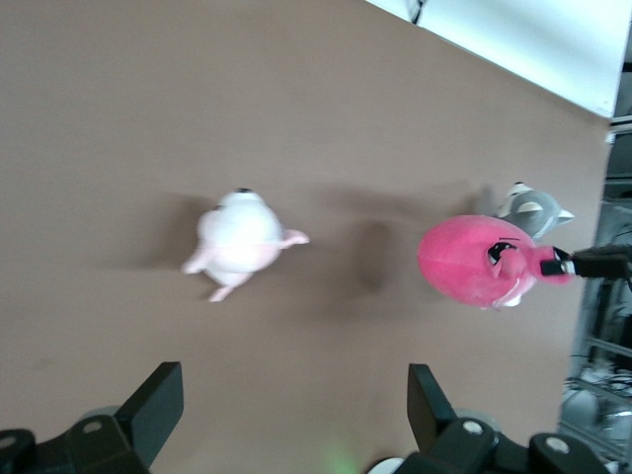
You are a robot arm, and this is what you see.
Along the viewing direction, how far away is the toy at (x=475, y=262)?
[A] 579 mm
[B] 280 mm
[C] 135 mm
[D] 65 mm
[A]

Range to the piglet at (x=237, y=243)?
[A] 961 mm
[B] 679 mm
[C] 480 mm
[D] 1361 mm
[C]

How much further from the lens than the spot at pixel (x=156, y=118) is the spot at pixel (x=508, y=347)?
[A] 688 mm
[B] 439 mm
[B]

Tell me how far into the scene the spot at pixel (x=458, y=137) sits, measured from the camera.
[A] 393 mm
[B] 848 mm
[C] 577 mm
[D] 267 mm
[B]

Pick the nearer of the spot at pixel (x=187, y=97) and the spot at pixel (x=480, y=445).
[A] the spot at pixel (x=480, y=445)
[B] the spot at pixel (x=187, y=97)
[A]

please estimate depth for the spot at pixel (x=161, y=306)
[A] 279 mm
[B] 598 mm
[B]

Distance from the piglet at (x=237, y=243) to the toy at (x=475, y=262)?
[A] 625 mm
[B] 355 mm
[C] 201 mm
[B]

